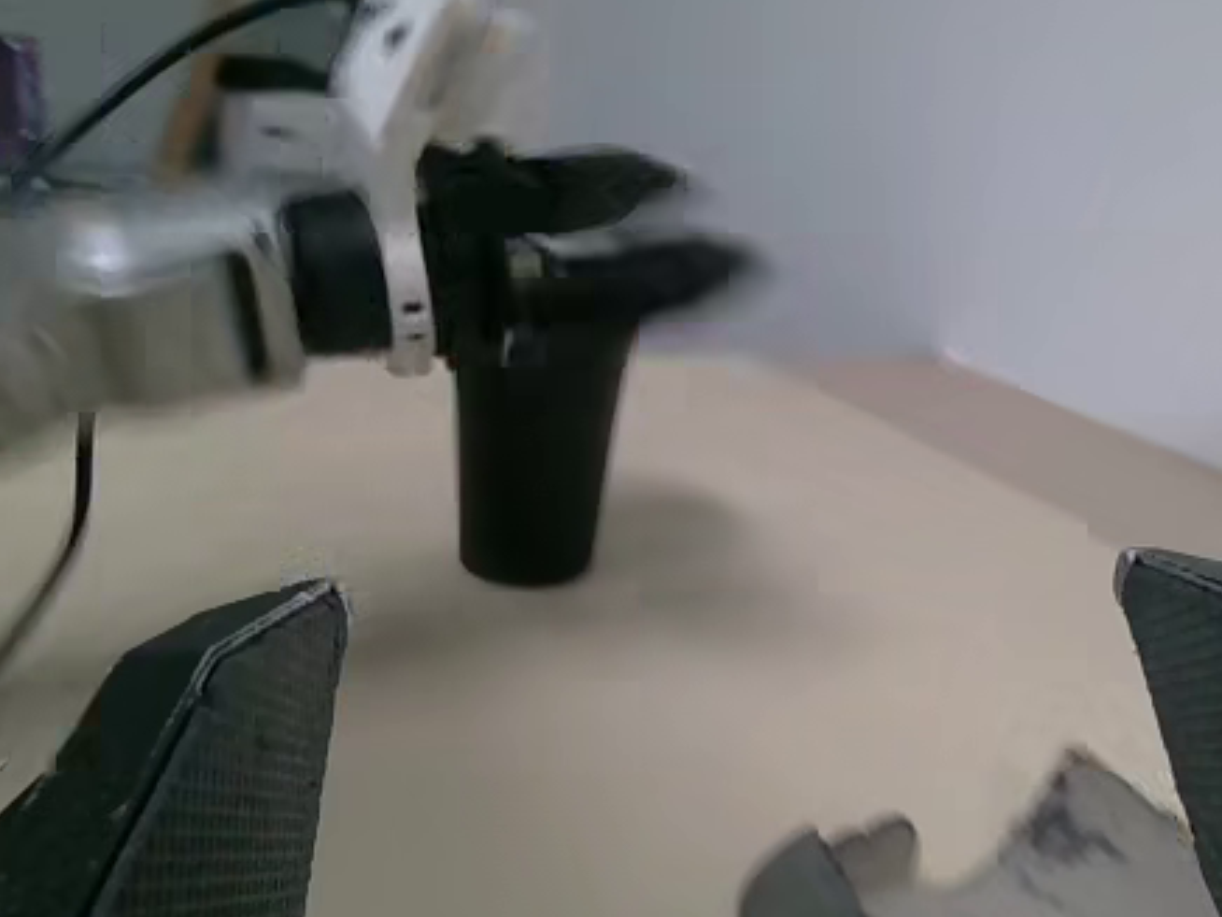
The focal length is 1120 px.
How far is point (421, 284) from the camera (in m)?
0.333
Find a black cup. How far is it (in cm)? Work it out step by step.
Location: (536, 419)
Edges: (458, 458), (606, 458)
Size in the image = 606 - 458 = 148 px
Actual size ≈ 6.0 cm
Depth = focal length × actual size / size in the image = 1120 × 6.0 / 148 = 45.4 cm
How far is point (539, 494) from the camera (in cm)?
44.4
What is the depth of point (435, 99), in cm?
32.8
